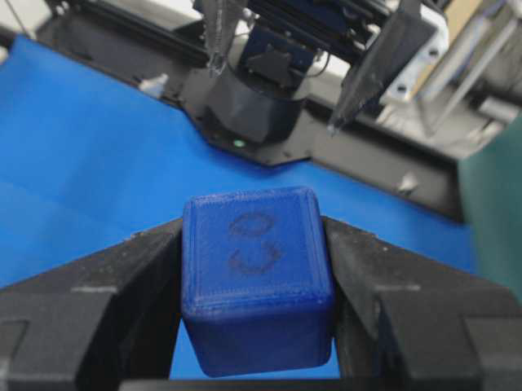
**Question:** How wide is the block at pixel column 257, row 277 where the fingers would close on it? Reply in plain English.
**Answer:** The block at pixel column 257, row 277 has a width of 34 mm.

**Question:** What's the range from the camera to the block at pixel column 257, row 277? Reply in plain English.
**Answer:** The distance from the camera to the block at pixel column 257, row 277 comes out to 120 mm.

